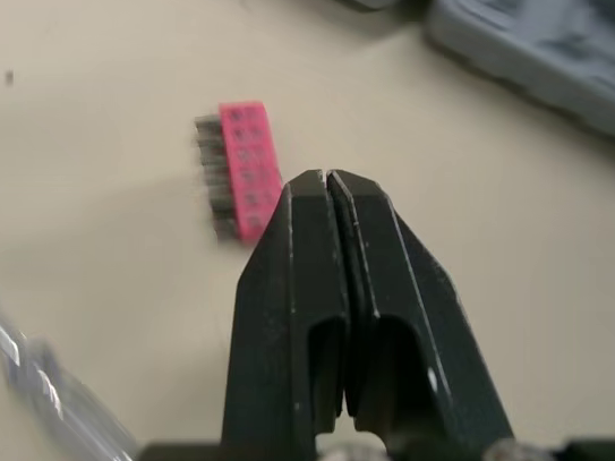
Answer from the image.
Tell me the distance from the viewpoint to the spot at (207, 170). Around 0.177 meters
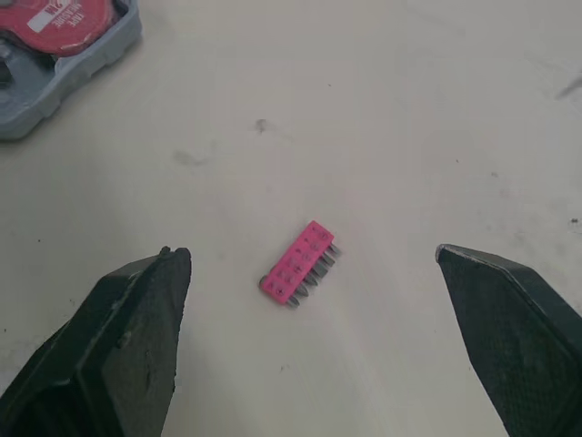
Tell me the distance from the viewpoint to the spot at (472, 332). Around 0.085 meters
